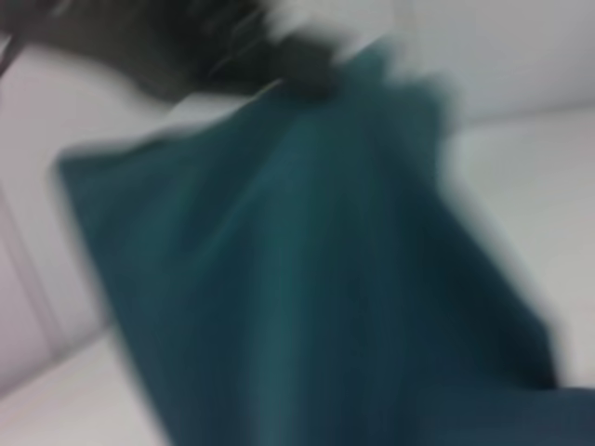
(1) Tell me the distance from the viewpoint to the spot at column 507, row 84. Answer in cm. A rough figure will do. Don't use digits.
Solution: Ninety-six centimetres
(2) Work out how far the spot at column 67, row 374 is from the spot at column 370, row 39. Answer in cm. A rough figure will do. Don't use digits.
Solution: Seventy-three centimetres
(3) What depth does the camera see the spot at column 51, row 119 at? Answer in cm. A rough figure will do. Don't use digits.
Solution: Sixty-three centimetres
(4) Judging by depth only, is the spot at column 44, row 334 nearer to the viewer than the spot at column 370, row 39? (yes/no)
Solution: Yes
(5) From the camera, how far is the spot at column 41, row 182? Answer in cm. A rough figure will do. Don't use digits.
Solution: Sixty-three centimetres
(6) Please report the distance between the lens and the spot at column 67, row 374. Answer in cm. A rough figure will do. Don't use digits.
Solution: Fifty-nine centimetres
(7) Let me know the depth of the spot at column 484, row 91. Answer in cm. A rough figure will do. Don't use digits.
Solution: Ninety-nine centimetres
(8) The spot at column 484, row 91 to the spot at column 507, row 84, how far? Answer in cm. A rough figure will do. Don't use digits.
Solution: Four centimetres
